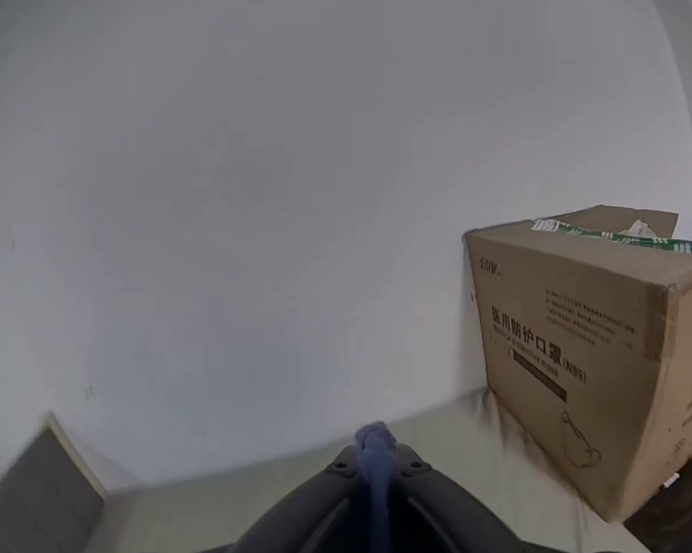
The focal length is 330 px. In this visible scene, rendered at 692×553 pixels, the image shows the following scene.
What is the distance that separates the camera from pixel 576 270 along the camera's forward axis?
0.430 metres

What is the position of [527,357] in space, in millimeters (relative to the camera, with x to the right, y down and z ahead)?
(417, 180, 650)

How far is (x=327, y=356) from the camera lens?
2.844 ft

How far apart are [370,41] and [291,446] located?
117.4 cm

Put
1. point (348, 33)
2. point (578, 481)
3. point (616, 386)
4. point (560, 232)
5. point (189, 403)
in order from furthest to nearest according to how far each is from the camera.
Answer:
1. point (189, 403)
2. point (348, 33)
3. point (560, 232)
4. point (578, 481)
5. point (616, 386)

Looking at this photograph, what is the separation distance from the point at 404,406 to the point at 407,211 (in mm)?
576

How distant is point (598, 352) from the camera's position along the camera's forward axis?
1.310 feet

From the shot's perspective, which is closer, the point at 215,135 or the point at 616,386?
the point at 616,386

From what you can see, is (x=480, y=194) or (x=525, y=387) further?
(x=480, y=194)

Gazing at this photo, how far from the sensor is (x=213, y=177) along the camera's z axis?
2.456 feet

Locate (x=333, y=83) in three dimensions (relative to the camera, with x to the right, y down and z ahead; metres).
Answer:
(-0.040, -0.483, 0.725)

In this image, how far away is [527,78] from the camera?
746mm

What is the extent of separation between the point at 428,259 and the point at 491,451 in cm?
53.1

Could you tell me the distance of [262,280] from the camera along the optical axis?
812mm

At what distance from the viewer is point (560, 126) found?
78.5 centimetres

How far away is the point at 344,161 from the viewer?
773mm

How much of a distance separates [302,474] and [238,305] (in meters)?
0.505

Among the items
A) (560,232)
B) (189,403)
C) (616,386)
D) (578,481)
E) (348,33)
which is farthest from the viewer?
(189,403)

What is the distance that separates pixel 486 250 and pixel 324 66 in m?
0.612

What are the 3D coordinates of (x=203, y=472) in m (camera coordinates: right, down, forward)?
(-0.499, 0.641, 0.894)

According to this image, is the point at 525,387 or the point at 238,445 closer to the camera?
the point at 525,387

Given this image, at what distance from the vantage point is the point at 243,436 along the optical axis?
2.907 ft

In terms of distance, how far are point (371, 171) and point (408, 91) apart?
23.5 centimetres
